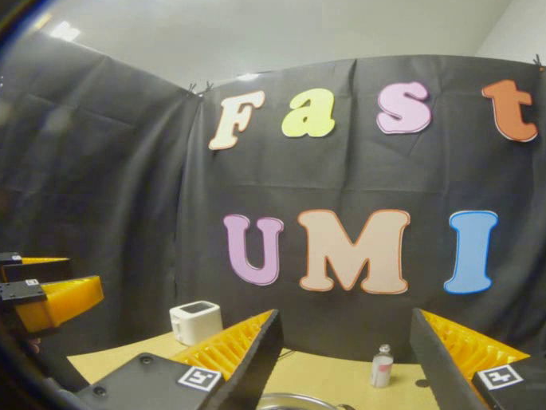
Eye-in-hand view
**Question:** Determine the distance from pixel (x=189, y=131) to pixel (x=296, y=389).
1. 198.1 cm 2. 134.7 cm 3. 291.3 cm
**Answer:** 2.

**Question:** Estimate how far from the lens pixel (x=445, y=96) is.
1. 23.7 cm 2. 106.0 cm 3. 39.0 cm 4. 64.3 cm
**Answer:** 4.

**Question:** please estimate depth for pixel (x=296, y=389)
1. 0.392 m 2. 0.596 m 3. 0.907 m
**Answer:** 2.

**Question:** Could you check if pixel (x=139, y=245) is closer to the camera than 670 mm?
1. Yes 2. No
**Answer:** 2.

